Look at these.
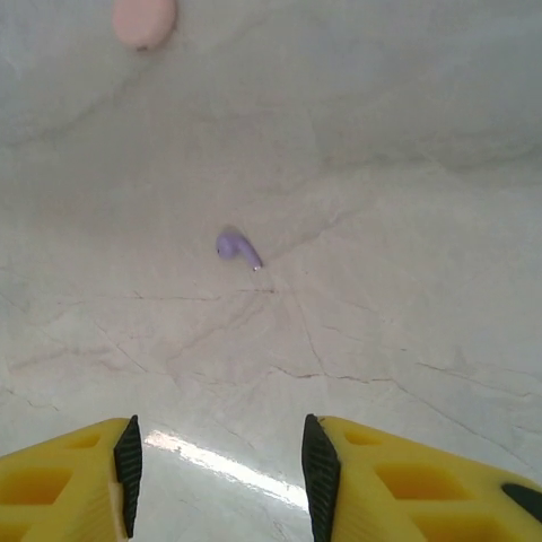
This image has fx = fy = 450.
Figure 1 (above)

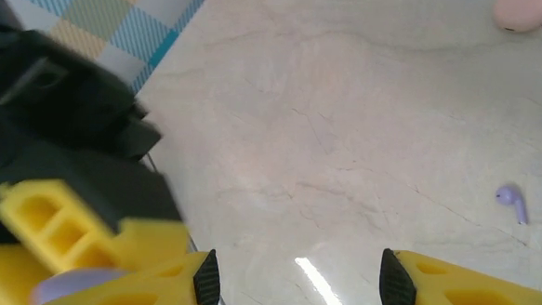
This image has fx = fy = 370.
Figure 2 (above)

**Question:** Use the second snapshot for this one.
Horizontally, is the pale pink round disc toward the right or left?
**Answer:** Right.

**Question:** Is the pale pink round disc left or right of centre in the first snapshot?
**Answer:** Left.

